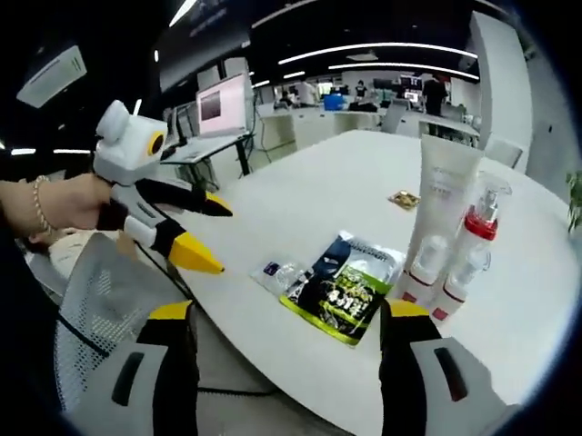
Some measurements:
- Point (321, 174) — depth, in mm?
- I'd estimate 551 millimeters.
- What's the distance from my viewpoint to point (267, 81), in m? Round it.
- Close to 4.35 meters.
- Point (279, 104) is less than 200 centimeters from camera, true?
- No.
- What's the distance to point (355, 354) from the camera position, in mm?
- Around 160 millimeters.
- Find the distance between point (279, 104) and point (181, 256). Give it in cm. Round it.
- It comes to 452 centimeters.
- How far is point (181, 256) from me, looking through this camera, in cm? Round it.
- Depth: 14 centimeters.
